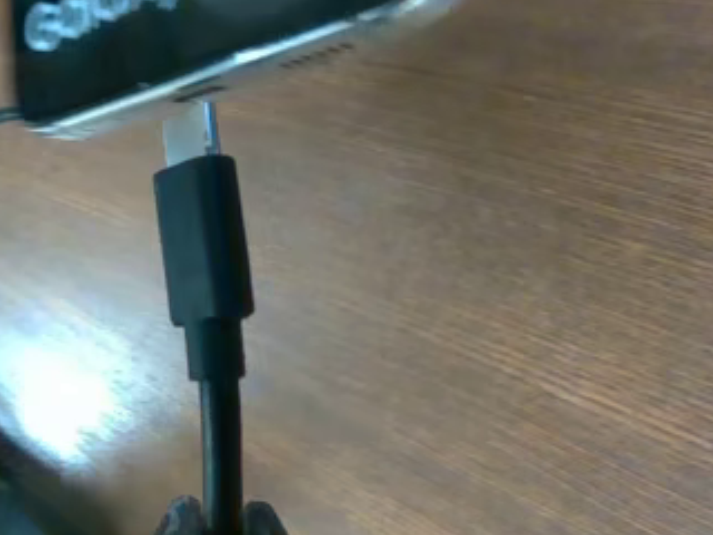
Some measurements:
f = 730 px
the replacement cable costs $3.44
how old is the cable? i can't tell how old the cable is from a photo.
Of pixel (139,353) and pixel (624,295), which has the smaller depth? Pixel (624,295).
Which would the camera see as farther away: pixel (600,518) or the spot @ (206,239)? Pixel (600,518).
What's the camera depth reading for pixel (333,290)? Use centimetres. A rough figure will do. 31 cm.
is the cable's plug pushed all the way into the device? no, the metal tip of the plug is still showing outside the device.
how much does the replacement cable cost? the replacement cable costs $3.44.
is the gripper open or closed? closed around the cable
